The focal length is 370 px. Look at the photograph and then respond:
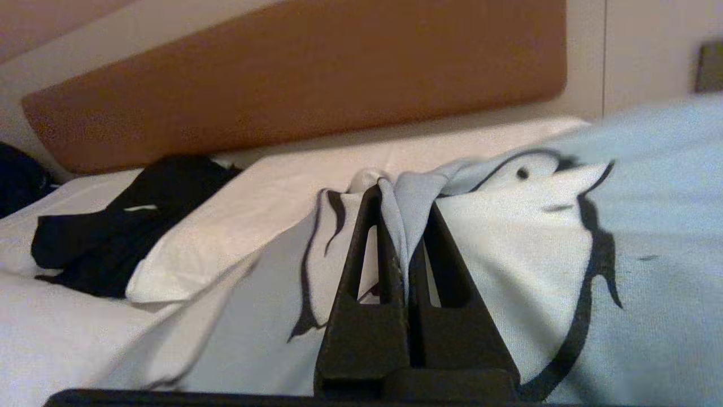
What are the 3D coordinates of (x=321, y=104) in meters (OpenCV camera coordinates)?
(-0.091, -0.232, 0.808)

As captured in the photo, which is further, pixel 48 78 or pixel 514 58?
pixel 48 78

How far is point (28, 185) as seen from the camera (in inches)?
52.26

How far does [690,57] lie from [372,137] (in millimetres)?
571

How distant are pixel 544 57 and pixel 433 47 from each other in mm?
188

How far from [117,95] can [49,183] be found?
0.669m

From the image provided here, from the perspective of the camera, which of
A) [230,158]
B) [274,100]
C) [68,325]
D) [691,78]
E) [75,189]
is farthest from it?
[75,189]

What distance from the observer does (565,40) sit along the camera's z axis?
60.4 cm

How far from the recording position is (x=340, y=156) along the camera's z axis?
804 mm

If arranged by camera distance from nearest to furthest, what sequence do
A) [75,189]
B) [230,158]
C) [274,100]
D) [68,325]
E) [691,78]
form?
1. [68,325]
2. [691,78]
3. [274,100]
4. [230,158]
5. [75,189]

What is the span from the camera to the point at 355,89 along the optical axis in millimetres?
759

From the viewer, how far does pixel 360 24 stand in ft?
2.234

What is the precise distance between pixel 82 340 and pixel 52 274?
429mm

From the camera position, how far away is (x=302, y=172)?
0.794m

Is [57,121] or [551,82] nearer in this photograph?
[551,82]

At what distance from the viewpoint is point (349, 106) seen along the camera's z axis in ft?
2.592

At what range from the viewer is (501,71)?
655 millimetres

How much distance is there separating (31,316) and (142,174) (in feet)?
2.114

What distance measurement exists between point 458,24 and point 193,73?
61.4 centimetres

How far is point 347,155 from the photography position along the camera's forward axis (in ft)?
2.619

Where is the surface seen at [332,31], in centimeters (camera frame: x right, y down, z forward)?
(-5.7, -34.2, 70.4)

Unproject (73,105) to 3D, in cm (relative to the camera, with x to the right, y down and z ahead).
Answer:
(-82.8, -30.0, 104.6)

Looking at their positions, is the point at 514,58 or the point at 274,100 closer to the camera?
the point at 514,58
